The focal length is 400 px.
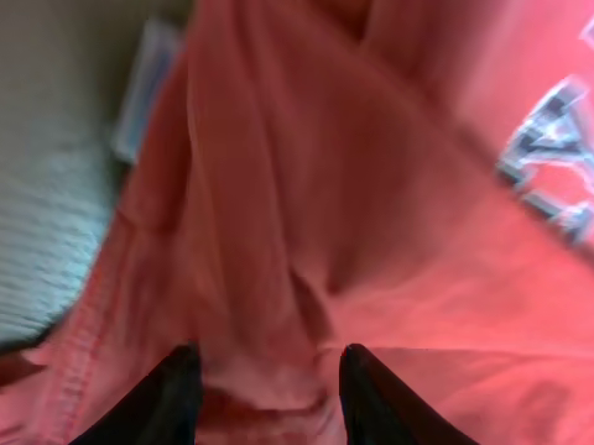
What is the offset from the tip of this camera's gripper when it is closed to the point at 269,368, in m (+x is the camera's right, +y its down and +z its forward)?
(-0.002, 0.013, 0.034)

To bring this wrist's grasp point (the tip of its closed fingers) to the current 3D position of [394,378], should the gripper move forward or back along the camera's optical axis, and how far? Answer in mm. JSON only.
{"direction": "back", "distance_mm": 19}

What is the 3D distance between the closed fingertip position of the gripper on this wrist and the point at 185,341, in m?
0.035

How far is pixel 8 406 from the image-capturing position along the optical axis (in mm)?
114

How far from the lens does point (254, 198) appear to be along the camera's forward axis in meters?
0.113

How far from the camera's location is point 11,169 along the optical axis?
0.322 feet

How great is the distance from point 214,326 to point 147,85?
7.0cm

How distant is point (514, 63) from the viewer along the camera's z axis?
12.2cm

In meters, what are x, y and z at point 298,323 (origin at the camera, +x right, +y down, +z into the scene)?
(0.000, 0.032, 0.128)

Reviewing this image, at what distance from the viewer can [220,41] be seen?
99mm

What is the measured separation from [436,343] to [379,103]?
87mm

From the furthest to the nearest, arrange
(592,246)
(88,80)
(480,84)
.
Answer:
1. (592,246)
2. (480,84)
3. (88,80)

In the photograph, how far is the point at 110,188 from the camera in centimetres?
10.6

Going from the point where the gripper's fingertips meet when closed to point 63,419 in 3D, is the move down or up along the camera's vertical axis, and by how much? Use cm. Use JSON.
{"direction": "down", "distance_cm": 2.8}

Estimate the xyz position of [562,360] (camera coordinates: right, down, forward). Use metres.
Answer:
(0.107, 0.056, 0.168)

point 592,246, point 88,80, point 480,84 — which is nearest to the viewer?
point 88,80

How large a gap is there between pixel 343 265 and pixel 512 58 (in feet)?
0.258

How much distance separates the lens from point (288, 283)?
0.123 m

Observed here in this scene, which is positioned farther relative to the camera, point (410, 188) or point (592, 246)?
point (592, 246)

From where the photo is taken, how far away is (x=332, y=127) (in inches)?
4.45

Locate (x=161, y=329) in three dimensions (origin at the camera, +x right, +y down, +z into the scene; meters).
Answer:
(-0.040, 0.032, 0.117)

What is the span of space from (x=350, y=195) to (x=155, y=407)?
79 millimetres

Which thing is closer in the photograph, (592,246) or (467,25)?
(467,25)

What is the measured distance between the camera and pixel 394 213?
0.126 meters

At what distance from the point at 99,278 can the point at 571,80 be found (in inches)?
6.02

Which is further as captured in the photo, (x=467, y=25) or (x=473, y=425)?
(x=473, y=425)

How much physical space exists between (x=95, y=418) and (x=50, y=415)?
0.044 ft
